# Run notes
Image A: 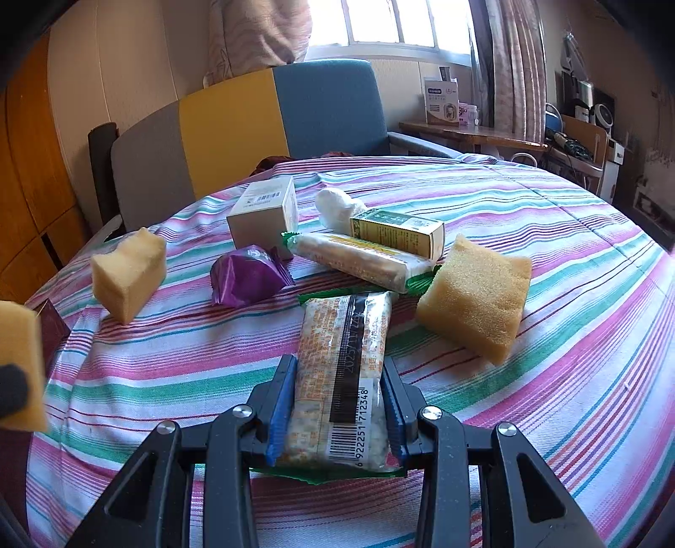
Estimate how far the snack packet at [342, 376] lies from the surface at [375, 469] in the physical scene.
4.0 cm.
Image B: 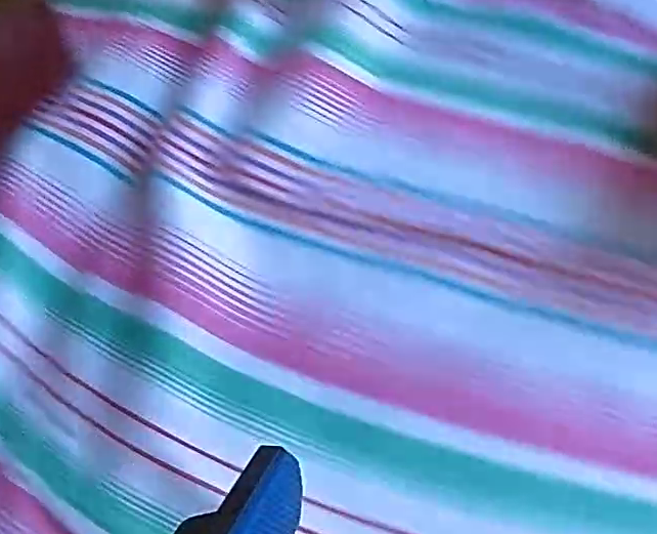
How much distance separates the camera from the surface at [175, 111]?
23.6 cm.
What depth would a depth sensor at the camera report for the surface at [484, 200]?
19.5 cm.
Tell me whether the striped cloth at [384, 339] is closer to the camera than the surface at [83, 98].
Yes.
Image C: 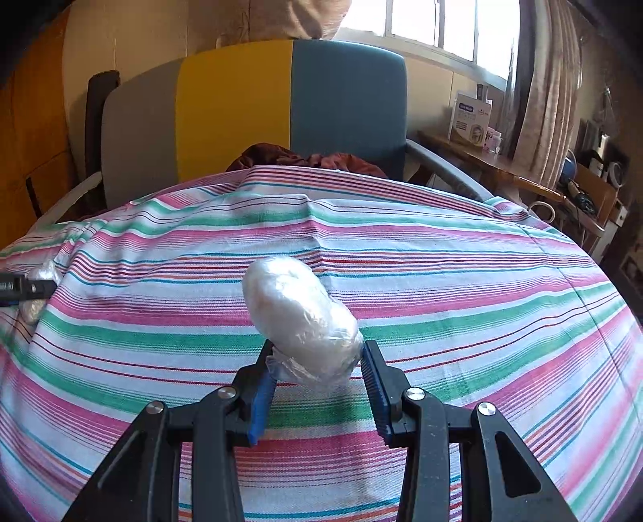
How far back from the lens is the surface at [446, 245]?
22.4 cm.
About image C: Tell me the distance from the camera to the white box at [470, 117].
66.5 cm.
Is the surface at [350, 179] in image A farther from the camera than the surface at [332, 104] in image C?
No.
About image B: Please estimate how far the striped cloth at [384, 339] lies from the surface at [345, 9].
14.1 cm.
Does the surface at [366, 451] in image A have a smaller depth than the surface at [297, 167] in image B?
Yes.
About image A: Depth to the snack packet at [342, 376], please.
10.1 cm.
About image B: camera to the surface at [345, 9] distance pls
24.1 cm.
